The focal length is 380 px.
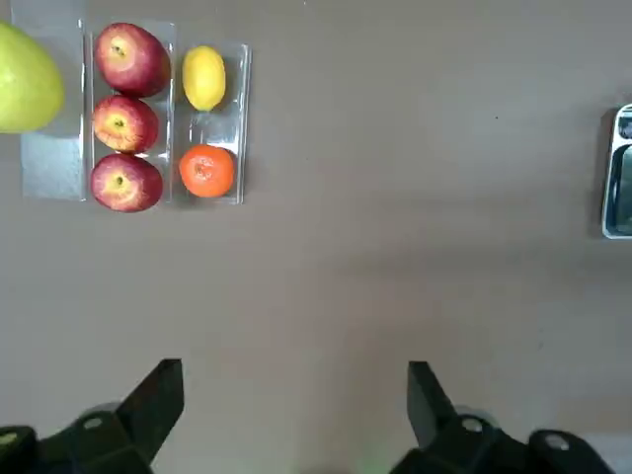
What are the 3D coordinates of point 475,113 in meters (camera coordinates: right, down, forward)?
(0.242, -0.199, 0.586)

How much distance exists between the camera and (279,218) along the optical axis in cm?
61.9

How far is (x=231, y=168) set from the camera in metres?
0.55

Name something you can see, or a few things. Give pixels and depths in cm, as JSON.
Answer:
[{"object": "big yellow-green fruit", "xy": [29, 83], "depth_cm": 38.7}]

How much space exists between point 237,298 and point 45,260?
325 mm

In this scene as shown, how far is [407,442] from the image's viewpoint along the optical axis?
69.6 centimetres

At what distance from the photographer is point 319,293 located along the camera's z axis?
643 mm

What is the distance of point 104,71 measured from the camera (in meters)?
0.44

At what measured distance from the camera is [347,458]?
703mm

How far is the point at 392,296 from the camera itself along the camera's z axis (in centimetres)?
64.3

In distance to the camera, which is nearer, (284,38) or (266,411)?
(284,38)

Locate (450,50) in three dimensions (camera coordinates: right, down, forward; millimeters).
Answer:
(199, -287, 569)

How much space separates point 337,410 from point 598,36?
0.73 meters

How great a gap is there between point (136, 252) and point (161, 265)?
1.78 inches

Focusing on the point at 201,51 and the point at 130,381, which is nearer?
the point at 201,51

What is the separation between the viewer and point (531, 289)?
63.9cm

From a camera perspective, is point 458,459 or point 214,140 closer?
point 458,459

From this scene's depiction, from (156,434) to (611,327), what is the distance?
2.539ft
